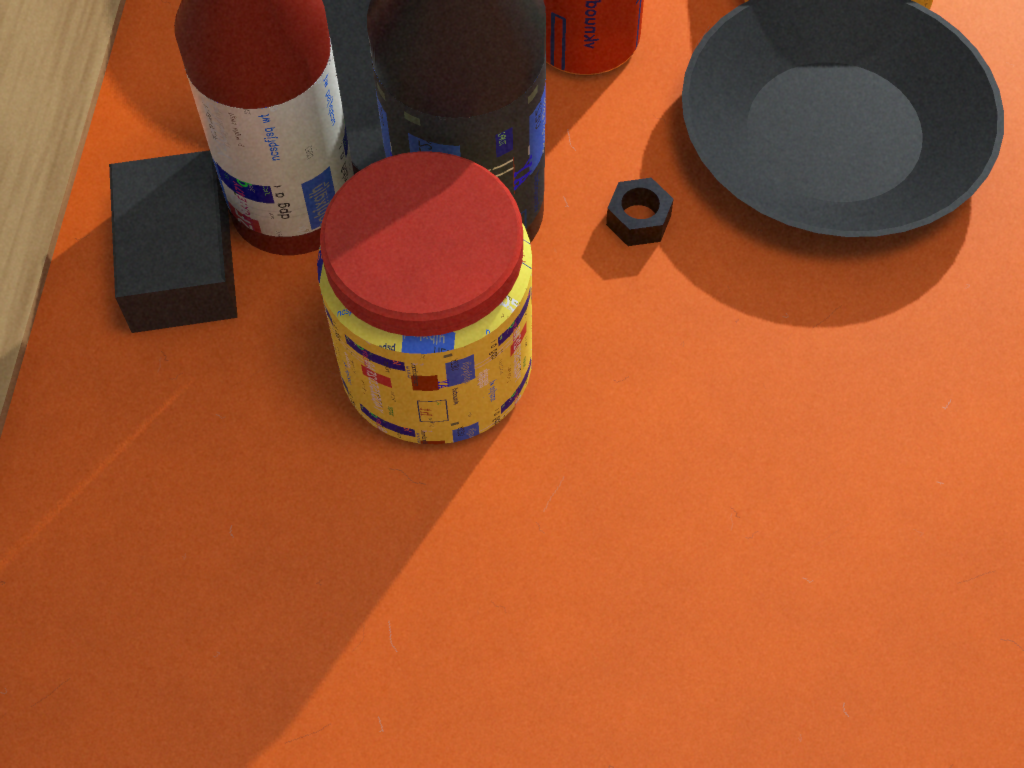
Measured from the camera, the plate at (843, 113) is 69.8 cm away.
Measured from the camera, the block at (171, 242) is 63.5 cm away.
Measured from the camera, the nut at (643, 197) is 67.4 cm away.
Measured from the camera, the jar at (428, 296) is 54.0 cm away.
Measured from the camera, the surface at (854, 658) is 58.0 cm away.
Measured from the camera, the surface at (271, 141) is 59.8 cm away.
